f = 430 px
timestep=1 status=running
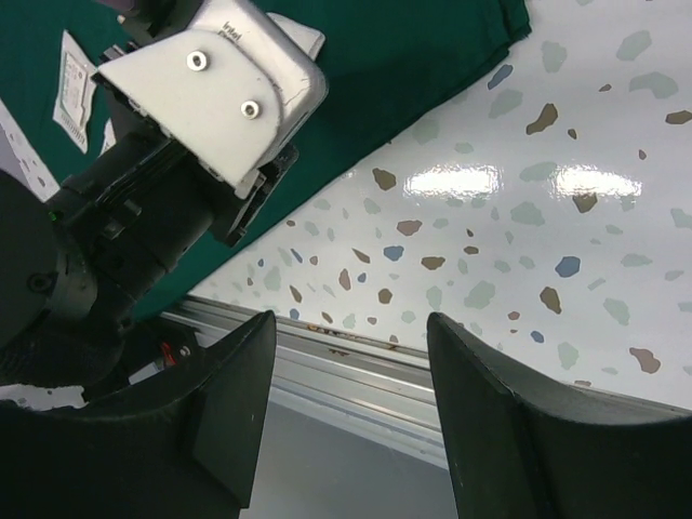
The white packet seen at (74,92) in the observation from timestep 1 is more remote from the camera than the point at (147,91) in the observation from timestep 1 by 34 centimeters.
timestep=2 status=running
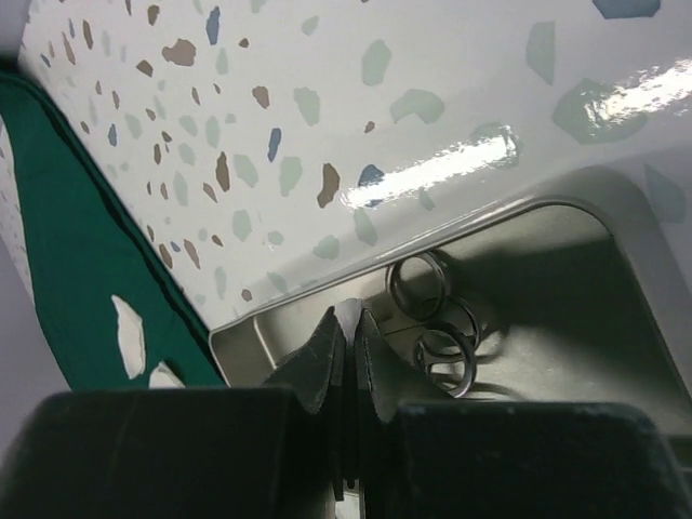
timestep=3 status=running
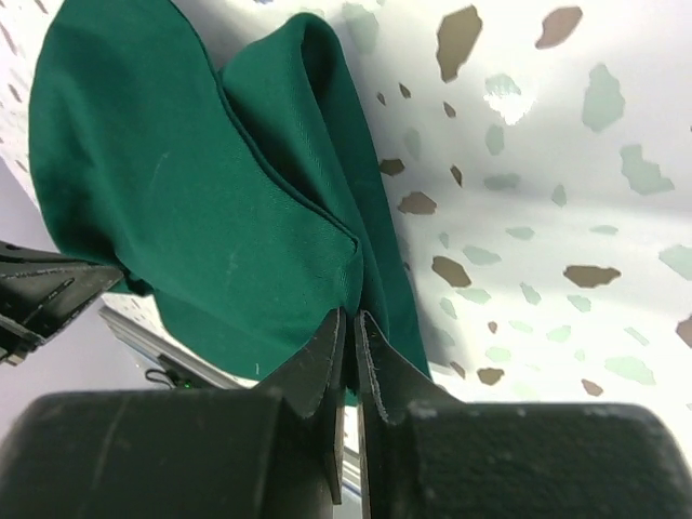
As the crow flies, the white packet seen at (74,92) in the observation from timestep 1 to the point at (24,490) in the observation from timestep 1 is 55 centimeters.
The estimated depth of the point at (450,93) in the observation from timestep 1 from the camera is 25 centimeters.
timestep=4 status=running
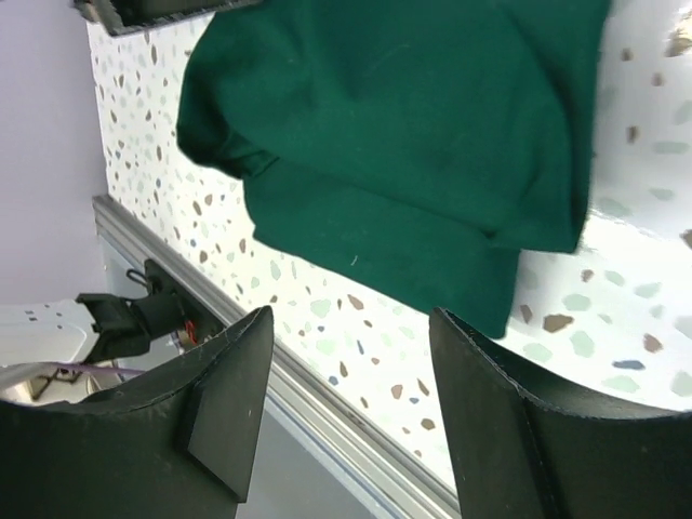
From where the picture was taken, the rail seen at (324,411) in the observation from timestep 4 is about 48 centimeters away.
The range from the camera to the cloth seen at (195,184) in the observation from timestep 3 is 19 centimeters.
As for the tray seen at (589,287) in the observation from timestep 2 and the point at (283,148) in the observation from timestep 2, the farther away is the point at (283,148) in the observation from timestep 2.
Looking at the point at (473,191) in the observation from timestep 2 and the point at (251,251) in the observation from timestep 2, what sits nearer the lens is the point at (473,191) in the observation from timestep 2.
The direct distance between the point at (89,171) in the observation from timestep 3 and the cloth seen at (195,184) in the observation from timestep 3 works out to 10 centimeters.
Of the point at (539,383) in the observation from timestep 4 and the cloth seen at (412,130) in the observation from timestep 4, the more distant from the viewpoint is the cloth seen at (412,130) in the observation from timestep 4.
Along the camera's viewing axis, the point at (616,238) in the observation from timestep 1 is 24 centimeters out.
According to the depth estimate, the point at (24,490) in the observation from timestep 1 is 4 centimeters from the camera.
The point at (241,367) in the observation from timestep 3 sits 28 centimeters from the camera.
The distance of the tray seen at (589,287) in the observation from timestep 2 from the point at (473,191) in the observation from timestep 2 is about 4 centimeters.
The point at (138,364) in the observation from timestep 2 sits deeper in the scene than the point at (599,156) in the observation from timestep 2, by 29 centimeters.
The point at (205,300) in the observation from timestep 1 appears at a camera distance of 51 centimeters.
